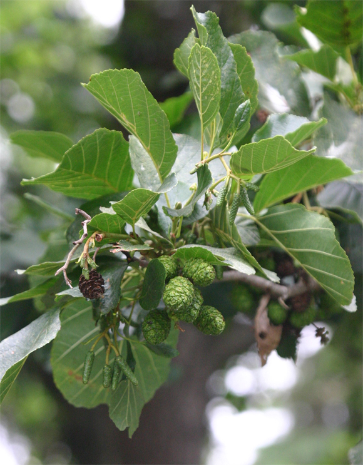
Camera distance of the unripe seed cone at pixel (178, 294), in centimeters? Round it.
35 cm.
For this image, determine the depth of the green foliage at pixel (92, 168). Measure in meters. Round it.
0.41 m.
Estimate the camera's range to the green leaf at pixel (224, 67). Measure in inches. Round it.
15 in.
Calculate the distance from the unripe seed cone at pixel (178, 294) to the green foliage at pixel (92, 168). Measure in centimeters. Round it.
11 cm.
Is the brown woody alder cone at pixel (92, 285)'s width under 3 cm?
Yep.
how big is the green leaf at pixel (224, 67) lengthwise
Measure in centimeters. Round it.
7 cm.
